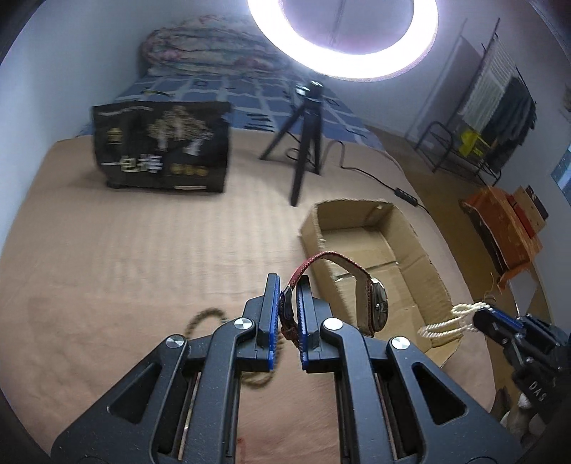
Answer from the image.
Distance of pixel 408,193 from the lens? About 20.1 inches.
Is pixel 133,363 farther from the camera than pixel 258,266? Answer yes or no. No.
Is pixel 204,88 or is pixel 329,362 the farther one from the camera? Pixel 204,88.
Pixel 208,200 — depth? About 12.9 inches.
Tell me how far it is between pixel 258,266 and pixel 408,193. About 17.6 inches.
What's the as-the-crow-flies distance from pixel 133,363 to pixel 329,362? About 9.0 inches.
